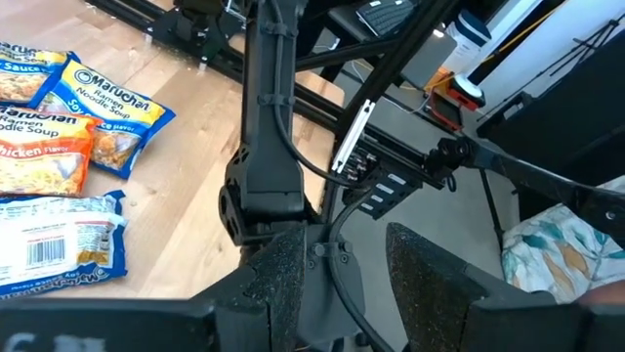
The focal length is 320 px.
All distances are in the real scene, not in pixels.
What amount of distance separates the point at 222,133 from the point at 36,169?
263 mm

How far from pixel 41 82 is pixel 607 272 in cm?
249.3

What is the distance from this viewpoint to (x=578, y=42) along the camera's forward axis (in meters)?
2.78

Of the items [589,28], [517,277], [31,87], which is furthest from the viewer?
[589,28]

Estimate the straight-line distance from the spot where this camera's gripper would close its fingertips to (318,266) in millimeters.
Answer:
140

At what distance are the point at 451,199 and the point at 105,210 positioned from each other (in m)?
2.49

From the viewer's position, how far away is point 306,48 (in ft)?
3.39

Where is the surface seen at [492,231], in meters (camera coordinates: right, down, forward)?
(1.402, 0.409, 2.486)

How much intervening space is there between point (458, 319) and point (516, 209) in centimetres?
323.6

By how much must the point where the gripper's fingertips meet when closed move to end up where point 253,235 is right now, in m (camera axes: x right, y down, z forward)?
(-0.064, 0.029, 0.165)

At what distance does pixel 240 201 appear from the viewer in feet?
0.93

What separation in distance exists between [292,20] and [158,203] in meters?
0.30

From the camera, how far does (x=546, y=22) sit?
8.423ft

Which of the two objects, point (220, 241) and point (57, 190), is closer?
point (57, 190)

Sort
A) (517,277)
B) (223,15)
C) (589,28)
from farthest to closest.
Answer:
(589,28), (517,277), (223,15)

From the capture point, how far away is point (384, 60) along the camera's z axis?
1.853 ft

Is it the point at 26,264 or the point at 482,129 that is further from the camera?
the point at 482,129

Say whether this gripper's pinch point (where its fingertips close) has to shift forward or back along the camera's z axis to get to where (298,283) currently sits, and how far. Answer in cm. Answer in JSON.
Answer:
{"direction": "back", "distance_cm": 2.2}

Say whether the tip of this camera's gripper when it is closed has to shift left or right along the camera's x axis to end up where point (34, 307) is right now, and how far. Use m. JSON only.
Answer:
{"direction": "left", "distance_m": 0.042}

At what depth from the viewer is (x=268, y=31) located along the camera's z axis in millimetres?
288

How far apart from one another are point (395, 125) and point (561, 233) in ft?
4.58

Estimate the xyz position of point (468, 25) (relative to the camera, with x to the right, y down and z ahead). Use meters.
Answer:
(1.218, -1.222, 2.498)

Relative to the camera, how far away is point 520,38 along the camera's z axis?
2.61 m

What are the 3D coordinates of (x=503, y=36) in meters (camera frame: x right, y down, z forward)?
(1.559, -1.183, 2.597)

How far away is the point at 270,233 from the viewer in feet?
0.91

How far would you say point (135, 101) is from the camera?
0.44 m

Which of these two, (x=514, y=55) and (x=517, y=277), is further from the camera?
(x=514, y=55)
